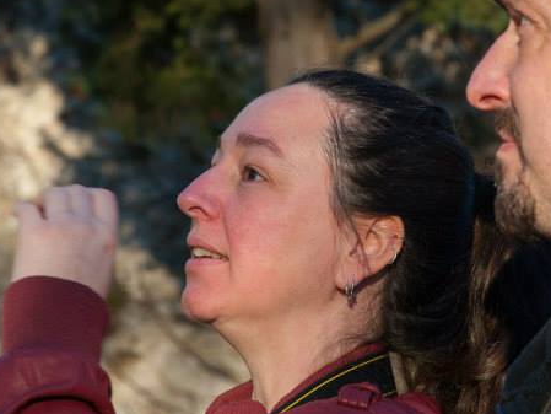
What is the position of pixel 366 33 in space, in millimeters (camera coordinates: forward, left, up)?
(6783, -429, 821)

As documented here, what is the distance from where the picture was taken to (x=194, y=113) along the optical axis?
675 cm

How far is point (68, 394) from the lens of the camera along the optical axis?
2034 mm

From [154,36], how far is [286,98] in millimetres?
4642

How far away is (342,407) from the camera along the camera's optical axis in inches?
84.6

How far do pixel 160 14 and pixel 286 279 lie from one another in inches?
193

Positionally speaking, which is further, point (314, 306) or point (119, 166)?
point (119, 166)

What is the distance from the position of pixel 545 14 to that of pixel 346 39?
18.0 feet

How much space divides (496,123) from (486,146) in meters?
4.79

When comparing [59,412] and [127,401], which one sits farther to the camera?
[127,401]

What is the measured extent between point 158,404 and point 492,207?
4.72m

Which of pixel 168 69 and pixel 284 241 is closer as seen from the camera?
pixel 284 241

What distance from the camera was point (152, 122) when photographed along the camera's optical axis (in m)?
6.85

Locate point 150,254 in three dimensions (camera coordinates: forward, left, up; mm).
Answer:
(8022, 686, -262)

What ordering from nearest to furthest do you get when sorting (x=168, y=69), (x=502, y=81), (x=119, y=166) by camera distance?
(x=502, y=81) → (x=168, y=69) → (x=119, y=166)

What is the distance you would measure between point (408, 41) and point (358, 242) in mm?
6536

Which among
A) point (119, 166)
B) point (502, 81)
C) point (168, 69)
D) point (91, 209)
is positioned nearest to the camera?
point (502, 81)

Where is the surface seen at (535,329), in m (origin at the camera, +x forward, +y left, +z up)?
(2.51, -0.46, -0.22)

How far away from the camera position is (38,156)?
8.61 m

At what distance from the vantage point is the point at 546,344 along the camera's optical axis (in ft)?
5.57

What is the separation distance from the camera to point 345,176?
240cm

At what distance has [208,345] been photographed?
748 cm

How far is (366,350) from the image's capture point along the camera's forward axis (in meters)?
2.36
